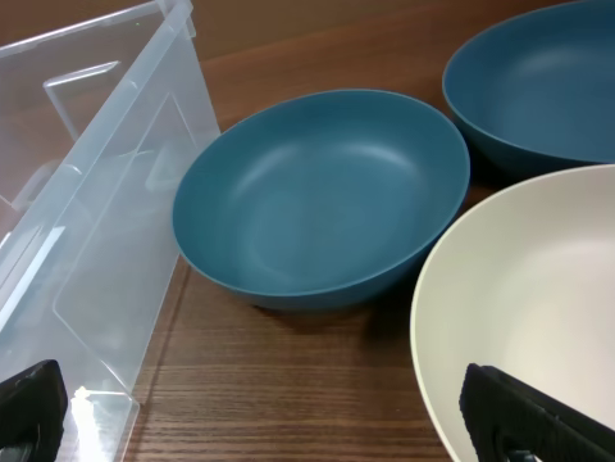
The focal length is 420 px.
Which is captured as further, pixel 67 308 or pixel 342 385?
pixel 342 385

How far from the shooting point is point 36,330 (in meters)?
0.175

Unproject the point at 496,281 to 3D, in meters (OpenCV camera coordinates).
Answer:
(0.105, 0.028, 0.240)

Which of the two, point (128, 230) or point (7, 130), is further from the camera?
point (7, 130)

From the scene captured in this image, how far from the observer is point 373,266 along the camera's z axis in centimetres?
27.9

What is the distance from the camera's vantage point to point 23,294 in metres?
0.163

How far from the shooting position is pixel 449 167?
0.280m

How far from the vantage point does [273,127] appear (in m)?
0.361

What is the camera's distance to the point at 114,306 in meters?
0.237

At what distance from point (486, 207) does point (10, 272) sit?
23.1 cm

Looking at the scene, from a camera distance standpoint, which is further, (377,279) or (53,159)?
(53,159)

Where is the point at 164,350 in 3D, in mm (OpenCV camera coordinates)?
(-95, 80, 270)

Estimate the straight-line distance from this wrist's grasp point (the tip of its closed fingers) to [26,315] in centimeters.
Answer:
13.5

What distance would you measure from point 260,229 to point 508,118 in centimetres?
21.9

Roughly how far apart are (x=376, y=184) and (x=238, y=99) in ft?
0.770

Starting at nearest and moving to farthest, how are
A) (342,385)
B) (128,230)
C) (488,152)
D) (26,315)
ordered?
(26,315) → (342,385) → (128,230) → (488,152)

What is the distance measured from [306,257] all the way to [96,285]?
0.457ft

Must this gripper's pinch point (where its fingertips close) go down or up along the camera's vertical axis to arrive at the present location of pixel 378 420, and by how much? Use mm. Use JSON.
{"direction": "down", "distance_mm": 62}

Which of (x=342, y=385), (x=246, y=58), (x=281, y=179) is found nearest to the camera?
(x=342, y=385)

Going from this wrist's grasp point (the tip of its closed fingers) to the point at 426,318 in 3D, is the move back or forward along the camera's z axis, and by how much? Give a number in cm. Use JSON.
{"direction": "forward", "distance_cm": 10.6}

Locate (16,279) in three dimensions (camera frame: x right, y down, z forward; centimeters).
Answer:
(-12.2, 2.0, 16.3)

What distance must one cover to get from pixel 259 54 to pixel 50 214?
1.458ft

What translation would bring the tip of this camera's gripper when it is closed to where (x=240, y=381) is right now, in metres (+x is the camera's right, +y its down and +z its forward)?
(-0.032, 0.055, 0.149)

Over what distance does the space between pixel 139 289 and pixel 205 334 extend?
5.3 centimetres

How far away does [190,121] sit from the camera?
0.346 meters

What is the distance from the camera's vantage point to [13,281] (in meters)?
0.162

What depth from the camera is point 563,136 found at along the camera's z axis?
0.320 m
